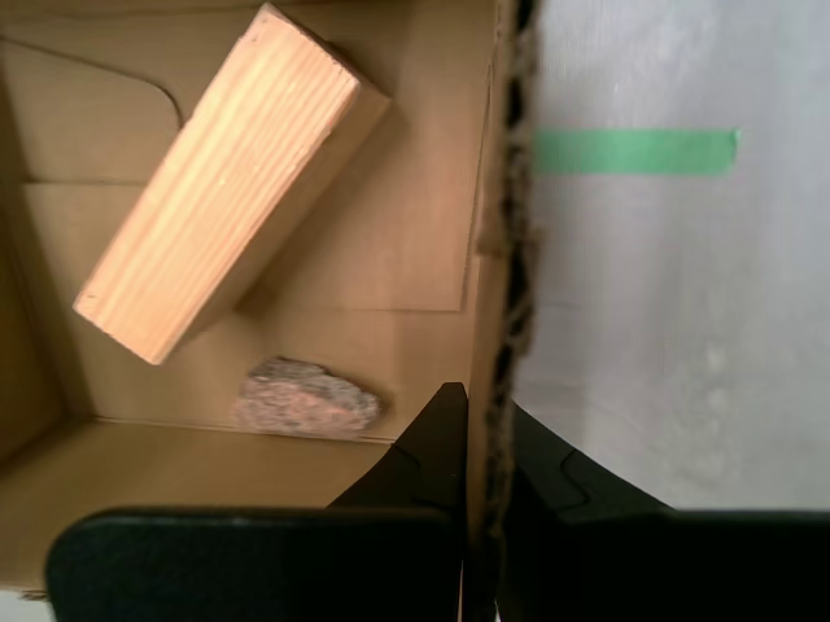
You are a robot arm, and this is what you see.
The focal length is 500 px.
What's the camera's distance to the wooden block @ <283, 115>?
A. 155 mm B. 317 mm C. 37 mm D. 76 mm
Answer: A
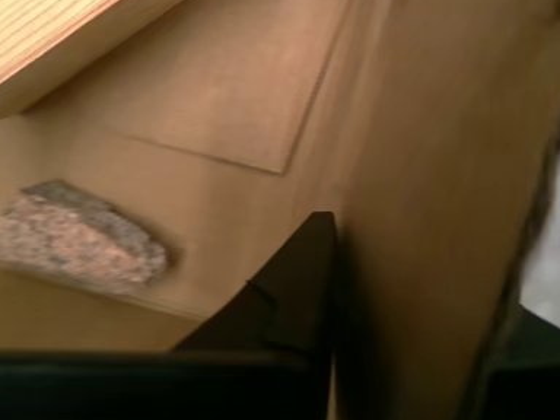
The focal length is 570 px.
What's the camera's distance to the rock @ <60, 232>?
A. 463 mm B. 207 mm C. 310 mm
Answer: B
